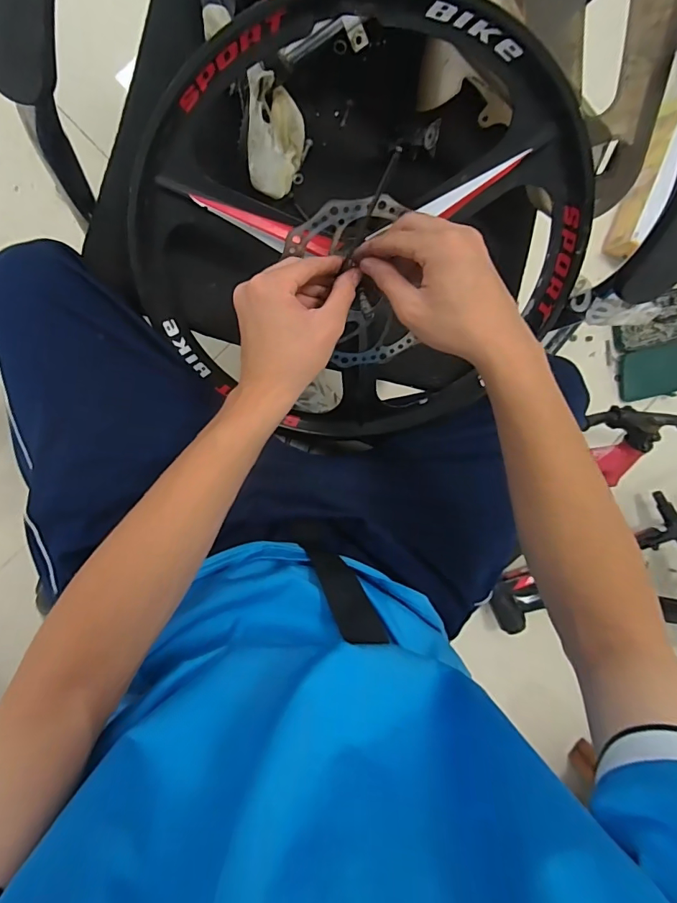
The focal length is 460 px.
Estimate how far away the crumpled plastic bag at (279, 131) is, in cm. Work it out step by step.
Opposite edges: (272, 71), (270, 198)
True size ≈ 11.9 cm
Apparent size = √((272 - 270)² + (198 - 71)²) = 127 px
Distance = focal length × true size / apparent size = 460 × 11.9 / 127 = 43.1 cm
